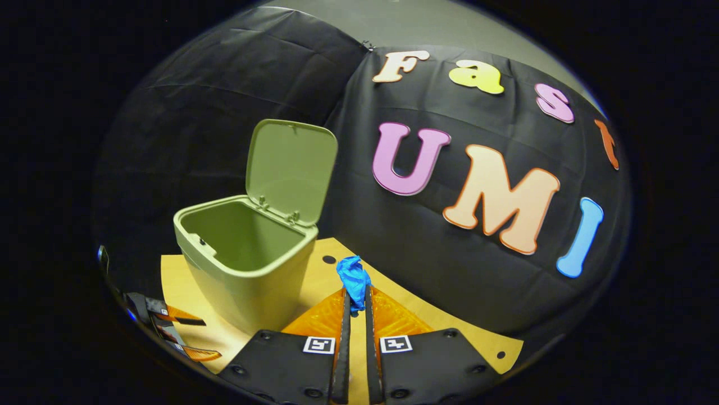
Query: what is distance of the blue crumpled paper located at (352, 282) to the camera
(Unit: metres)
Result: Somewhere near 0.138 metres.
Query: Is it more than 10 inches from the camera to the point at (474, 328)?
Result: Yes.
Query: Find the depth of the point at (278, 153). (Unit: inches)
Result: Roughly 10.3 inches from the viewpoint.
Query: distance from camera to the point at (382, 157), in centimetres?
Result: Somewhere near 65.7 centimetres.
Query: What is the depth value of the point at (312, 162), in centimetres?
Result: The camera is 25.1 centimetres from the point at (312, 162).
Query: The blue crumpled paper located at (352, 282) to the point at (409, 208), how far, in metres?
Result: I get 0.506 metres.
